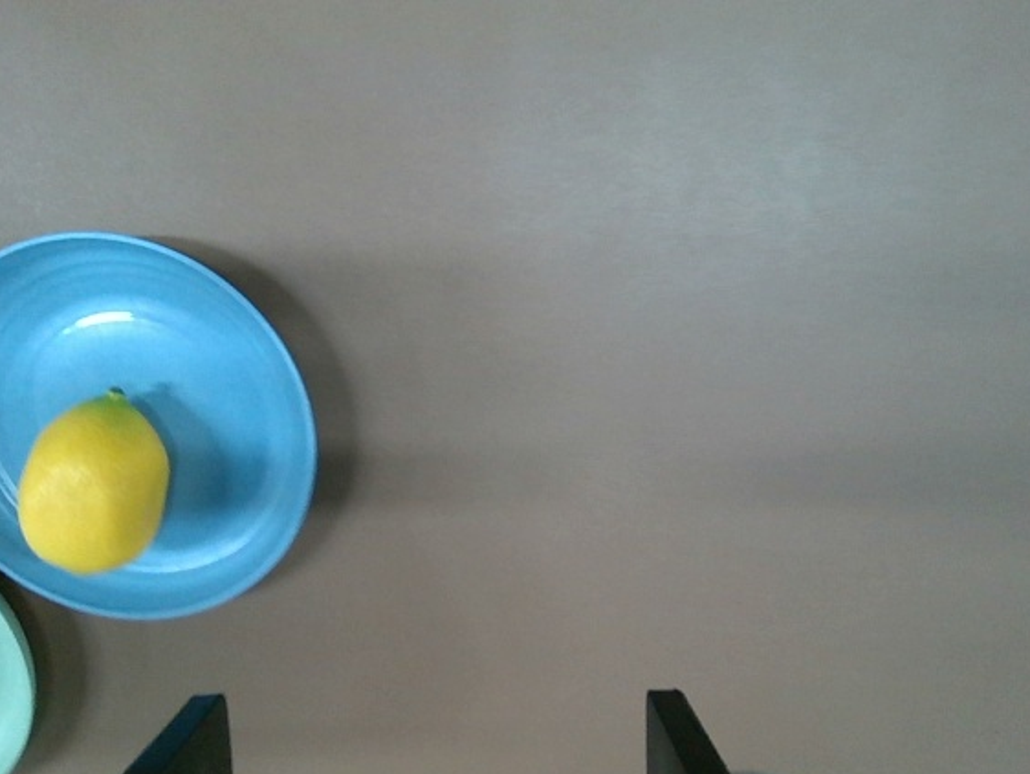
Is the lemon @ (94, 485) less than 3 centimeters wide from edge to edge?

no

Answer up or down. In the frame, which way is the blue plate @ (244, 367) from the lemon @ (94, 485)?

up

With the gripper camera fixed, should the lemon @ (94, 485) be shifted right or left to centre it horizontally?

right

